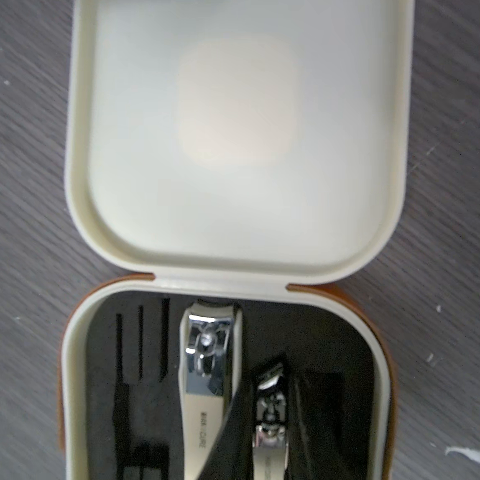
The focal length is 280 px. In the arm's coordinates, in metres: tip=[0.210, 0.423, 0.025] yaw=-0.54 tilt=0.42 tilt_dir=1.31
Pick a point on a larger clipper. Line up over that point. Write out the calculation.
Larger clipper: at (204, 369)
Going straight down, the gripper lands at: (284, 390)
Error right in the picture ≈ -0.025 m
Error up in the picture ≈ 0.008 m
Picture right, in the arm's axes = (cos(yaw), sin(yaw)) = (cos(-0.54), sin(-0.54)) = (0.858, -0.514)
Picture up, in the arm's axes = (-sin(yaw), cos(yaw)) = (0.514, 0.858)
Move = error right · picture right + error up · picture up = -0.025 · (0.858, -0.514) + 0.008 · (0.514, 0.858) = (-0.017, 0.020) m
Goal = tip + move = (0.210, 0.423) + (-0.017, 0.020) = (0.193, 0.443) m
Length of the move = √((-0.017)² + 0.020²) = 0.026 m
Already lined up (within 0.02 m)? 0.026 ≥ 0.02, so no
